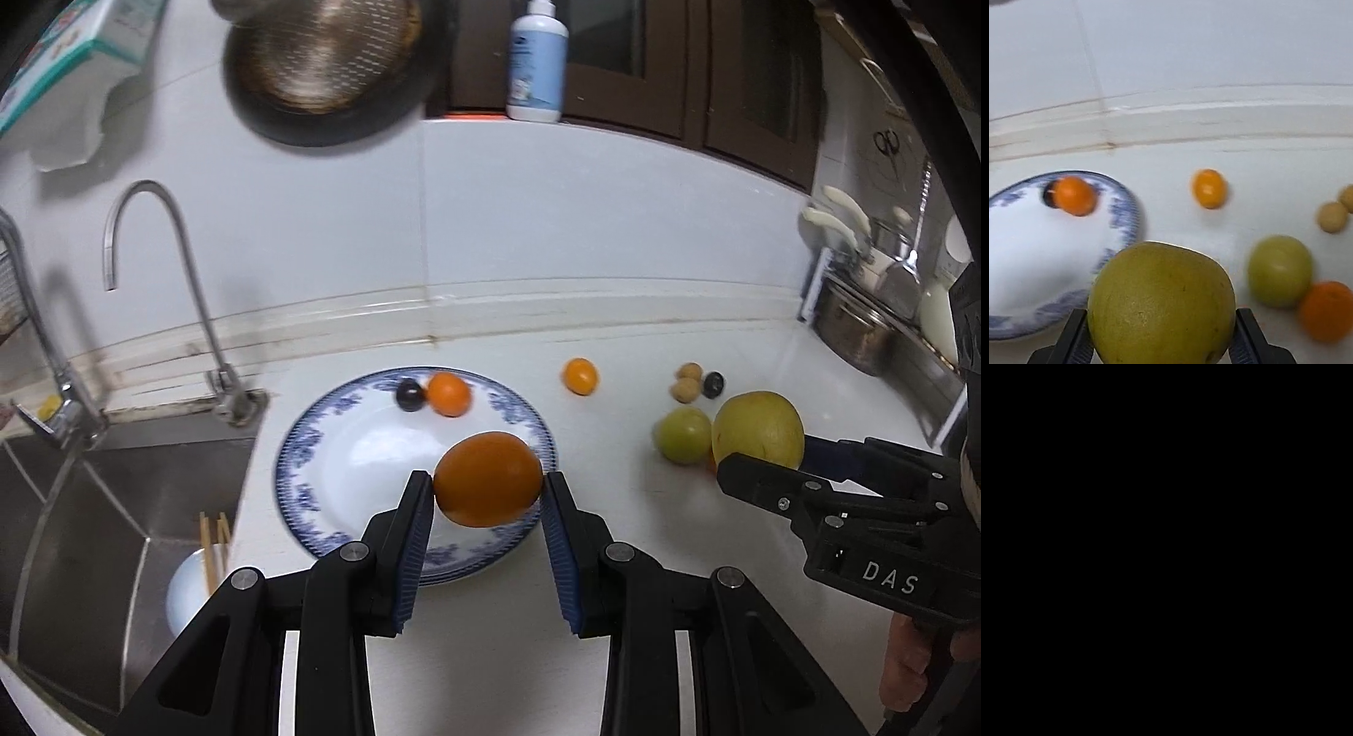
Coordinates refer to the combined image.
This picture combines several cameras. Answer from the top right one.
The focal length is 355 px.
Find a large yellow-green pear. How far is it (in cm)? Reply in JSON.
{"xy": [1161, 315], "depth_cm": 9.2}
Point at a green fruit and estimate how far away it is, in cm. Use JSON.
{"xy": [1281, 271], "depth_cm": 21.4}
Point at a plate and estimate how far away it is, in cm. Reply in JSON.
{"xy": [1017, 269], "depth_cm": 30.4}
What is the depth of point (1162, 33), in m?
0.350
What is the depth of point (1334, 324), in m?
0.190
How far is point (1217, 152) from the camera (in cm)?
39.5
